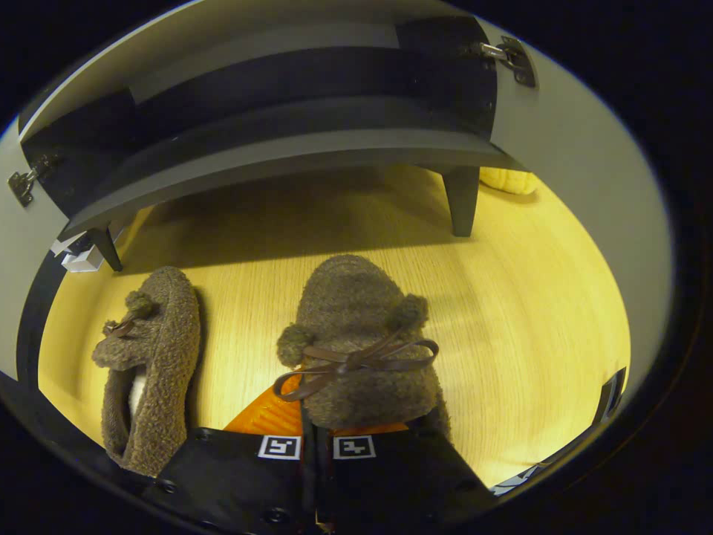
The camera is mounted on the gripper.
farther target (the spot at pixel (x=255, y=227), the spot at pixel (x=417, y=144)): the spot at pixel (x=255, y=227)
the spot at pixel (x=187, y=348) or the spot at pixel (x=206, y=333) in front: the spot at pixel (x=187, y=348)
the spot at pixel (x=255, y=227) ↔ the spot at pixel (x=351, y=122) distance: 17.3cm
